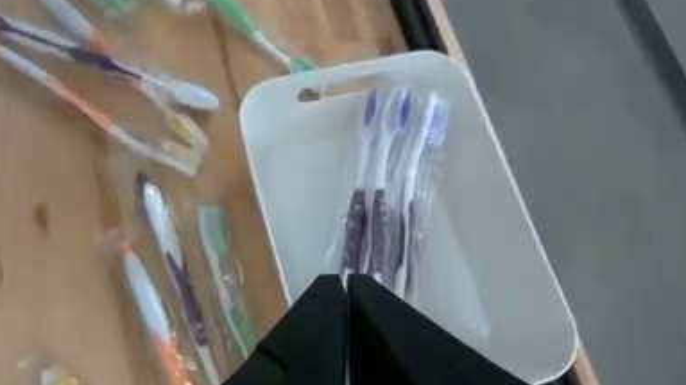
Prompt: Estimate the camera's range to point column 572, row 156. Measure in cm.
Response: 144.8

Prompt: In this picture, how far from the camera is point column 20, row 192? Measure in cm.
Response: 35.5

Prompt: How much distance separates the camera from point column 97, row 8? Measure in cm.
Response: 41.1

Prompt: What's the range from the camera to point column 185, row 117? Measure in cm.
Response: 38.6

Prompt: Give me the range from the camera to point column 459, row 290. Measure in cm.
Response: 38.3

